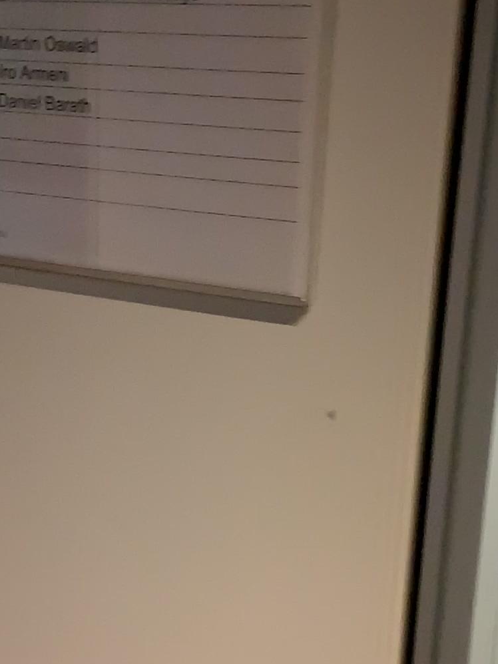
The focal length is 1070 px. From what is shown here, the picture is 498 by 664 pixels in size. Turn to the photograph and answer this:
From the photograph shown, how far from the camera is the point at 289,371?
1.51ft

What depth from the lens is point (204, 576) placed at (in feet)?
1.62

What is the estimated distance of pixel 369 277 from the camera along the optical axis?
1.45ft

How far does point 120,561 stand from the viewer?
1.70 feet

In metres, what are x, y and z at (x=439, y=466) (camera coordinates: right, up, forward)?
(0.08, -0.06, 0.44)

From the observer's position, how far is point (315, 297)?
1.48 feet

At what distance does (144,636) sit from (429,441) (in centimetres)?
18

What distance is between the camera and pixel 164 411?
19.4 inches

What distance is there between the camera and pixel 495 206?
412 mm

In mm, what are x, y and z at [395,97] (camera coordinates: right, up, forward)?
(59, 94, 430)

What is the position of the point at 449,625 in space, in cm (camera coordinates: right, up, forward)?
(9, -13, 45)

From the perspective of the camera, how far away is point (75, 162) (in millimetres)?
508

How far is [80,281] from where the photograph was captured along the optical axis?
51 cm
